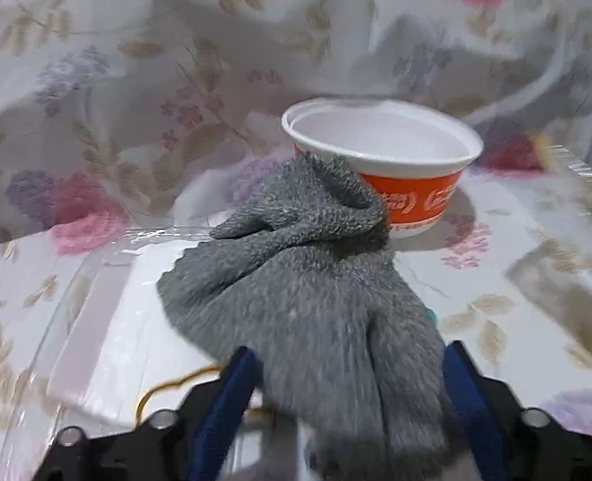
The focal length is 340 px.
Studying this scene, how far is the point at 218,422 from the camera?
80 mm

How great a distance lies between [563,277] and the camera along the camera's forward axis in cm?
20.4

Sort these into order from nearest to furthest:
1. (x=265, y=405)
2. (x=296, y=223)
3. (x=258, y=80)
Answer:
(x=265, y=405)
(x=296, y=223)
(x=258, y=80)

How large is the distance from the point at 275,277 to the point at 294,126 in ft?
0.46

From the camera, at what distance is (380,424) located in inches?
3.89

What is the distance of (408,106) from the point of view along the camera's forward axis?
282 mm

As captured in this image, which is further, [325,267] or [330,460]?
[325,267]

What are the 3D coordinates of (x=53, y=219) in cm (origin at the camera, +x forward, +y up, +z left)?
(31.1, 2.9, 26.9)

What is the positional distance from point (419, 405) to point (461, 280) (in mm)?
113

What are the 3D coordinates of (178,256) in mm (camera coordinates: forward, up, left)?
(216, -9, 77)

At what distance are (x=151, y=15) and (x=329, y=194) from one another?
0.642 ft

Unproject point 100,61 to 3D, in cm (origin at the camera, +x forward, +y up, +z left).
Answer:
(21.2, 14.1, 15.8)

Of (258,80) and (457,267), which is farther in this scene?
(258,80)

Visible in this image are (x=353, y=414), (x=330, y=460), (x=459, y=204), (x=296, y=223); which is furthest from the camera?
(x=459, y=204)

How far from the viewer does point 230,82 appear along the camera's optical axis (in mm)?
257

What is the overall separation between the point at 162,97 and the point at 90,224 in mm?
158

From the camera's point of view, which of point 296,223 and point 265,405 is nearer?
point 265,405

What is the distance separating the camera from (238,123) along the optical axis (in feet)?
0.94

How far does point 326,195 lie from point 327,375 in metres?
0.12

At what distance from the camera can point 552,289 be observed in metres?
0.20

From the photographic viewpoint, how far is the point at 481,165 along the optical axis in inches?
13.52

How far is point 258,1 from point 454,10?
0.17 meters

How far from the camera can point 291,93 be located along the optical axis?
274 mm
